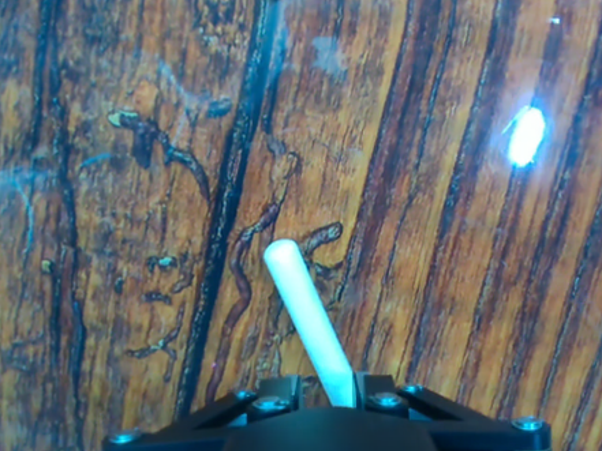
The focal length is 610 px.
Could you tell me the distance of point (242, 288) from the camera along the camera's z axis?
276 mm

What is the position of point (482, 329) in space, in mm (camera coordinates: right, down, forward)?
(84, 48, 282)

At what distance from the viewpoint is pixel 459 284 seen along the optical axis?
27.6 centimetres

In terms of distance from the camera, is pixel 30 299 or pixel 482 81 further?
pixel 30 299

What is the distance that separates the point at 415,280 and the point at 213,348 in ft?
0.318

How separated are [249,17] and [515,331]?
18.2 centimetres

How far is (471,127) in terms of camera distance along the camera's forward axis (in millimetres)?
254

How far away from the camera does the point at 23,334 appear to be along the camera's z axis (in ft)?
0.927

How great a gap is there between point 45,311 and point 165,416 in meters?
0.073

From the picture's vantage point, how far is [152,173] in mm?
260

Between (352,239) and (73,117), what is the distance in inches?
4.92

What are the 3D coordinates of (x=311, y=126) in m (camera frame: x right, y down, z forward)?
(0.005, -0.041, 0.254)

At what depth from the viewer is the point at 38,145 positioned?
10.11 inches

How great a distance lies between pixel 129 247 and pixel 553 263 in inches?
7.38

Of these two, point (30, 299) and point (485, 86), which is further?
point (30, 299)

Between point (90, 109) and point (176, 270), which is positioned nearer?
point (90, 109)

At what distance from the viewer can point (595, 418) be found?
29.8 cm

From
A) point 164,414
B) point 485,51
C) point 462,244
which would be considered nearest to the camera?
point 485,51

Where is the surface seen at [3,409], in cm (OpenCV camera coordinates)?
(-13.6, 8.4, 29.4)

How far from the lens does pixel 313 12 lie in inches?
9.48

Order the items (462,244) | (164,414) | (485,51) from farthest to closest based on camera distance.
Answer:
1. (164,414)
2. (462,244)
3. (485,51)

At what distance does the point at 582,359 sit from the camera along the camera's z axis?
0.287 meters

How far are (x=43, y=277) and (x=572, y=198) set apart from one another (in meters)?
0.232
